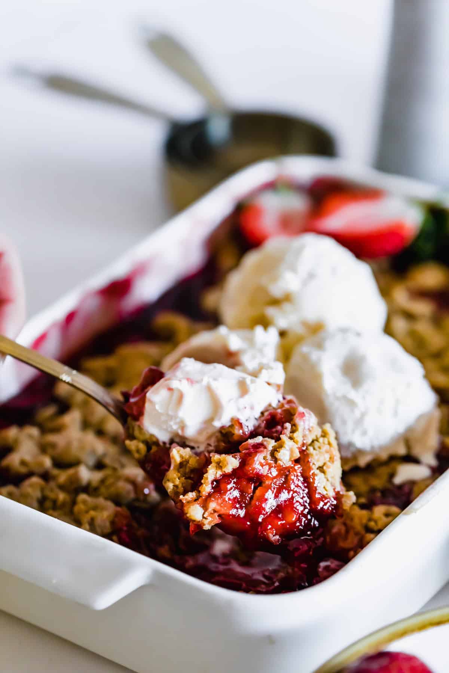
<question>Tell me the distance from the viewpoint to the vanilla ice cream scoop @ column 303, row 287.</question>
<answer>It's about 0.453m away.</answer>
